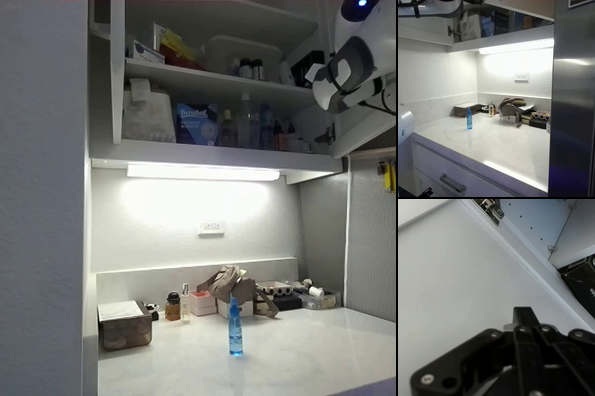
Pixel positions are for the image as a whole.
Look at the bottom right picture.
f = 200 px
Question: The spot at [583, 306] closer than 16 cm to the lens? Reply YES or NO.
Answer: NO

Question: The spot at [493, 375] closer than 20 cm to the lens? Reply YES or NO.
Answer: YES

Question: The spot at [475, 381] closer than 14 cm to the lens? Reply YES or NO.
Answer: YES

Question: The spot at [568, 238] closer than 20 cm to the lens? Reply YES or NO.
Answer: NO

